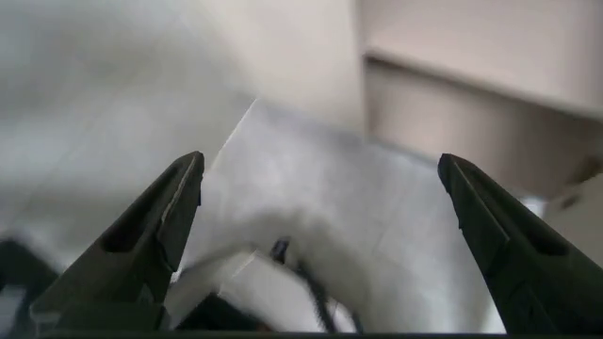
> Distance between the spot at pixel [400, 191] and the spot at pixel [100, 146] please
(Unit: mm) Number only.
724
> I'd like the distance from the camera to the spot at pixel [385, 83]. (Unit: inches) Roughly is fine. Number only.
30
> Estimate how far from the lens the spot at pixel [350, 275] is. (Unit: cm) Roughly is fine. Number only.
77
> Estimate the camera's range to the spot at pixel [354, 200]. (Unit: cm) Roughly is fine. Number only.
83
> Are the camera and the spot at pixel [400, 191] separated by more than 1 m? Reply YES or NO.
NO
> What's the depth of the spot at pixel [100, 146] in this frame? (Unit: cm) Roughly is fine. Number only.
66
